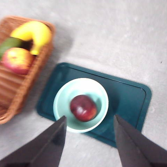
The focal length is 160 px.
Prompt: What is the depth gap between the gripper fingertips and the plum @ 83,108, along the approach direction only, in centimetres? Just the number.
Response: 18.7

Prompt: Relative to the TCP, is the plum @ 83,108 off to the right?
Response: No.

